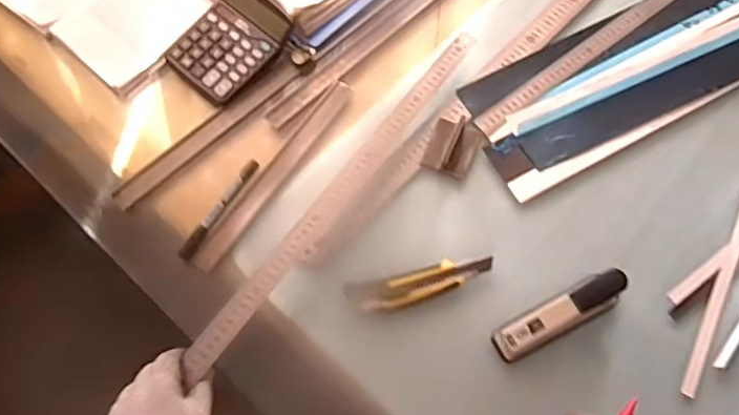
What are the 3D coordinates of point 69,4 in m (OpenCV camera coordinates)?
(-0.393, -0.266, 0.785)

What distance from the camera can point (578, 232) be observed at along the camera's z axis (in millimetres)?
691

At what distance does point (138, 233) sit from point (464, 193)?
1.236ft

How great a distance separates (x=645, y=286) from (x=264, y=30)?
0.548 metres

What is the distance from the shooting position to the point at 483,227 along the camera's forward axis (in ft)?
2.292

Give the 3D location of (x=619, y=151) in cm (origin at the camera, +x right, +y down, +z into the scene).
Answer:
(31.2, -6.9, 73.5)

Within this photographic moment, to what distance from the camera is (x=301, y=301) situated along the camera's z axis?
26.54 inches

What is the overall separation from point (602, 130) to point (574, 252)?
16.7cm

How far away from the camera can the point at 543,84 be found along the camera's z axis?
30.05 inches

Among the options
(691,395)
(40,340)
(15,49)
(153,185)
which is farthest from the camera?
(40,340)

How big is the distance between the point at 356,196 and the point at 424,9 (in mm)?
309

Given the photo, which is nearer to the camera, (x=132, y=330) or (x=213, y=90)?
(x=213, y=90)

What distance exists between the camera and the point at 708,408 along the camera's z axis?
0.618 m

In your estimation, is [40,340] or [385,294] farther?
[40,340]

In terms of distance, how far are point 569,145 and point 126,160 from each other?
21.16 inches

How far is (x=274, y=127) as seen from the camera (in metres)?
0.736

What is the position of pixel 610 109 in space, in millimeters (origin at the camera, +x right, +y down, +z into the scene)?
(306, -124, 748)

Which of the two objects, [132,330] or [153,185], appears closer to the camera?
[153,185]

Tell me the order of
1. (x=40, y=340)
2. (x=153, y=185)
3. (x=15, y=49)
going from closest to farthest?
(x=153, y=185)
(x=15, y=49)
(x=40, y=340)

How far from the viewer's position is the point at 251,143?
0.726 metres

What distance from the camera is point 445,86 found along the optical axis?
731mm

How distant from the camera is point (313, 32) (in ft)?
2.535

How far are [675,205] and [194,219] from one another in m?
0.564
